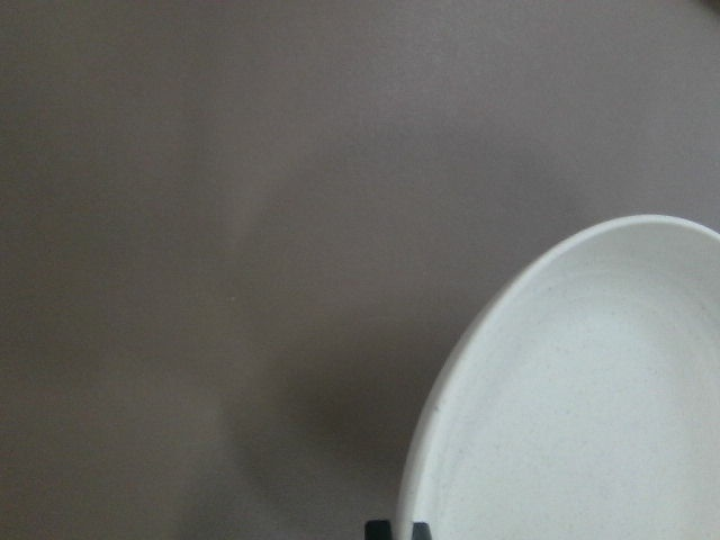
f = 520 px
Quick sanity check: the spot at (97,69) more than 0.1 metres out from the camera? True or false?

true

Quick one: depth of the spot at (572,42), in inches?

10.9 inches

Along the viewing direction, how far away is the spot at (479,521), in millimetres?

179 millimetres

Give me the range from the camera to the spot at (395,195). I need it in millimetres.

242 millimetres

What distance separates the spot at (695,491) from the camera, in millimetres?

222 millimetres

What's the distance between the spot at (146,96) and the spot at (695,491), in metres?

0.279 metres

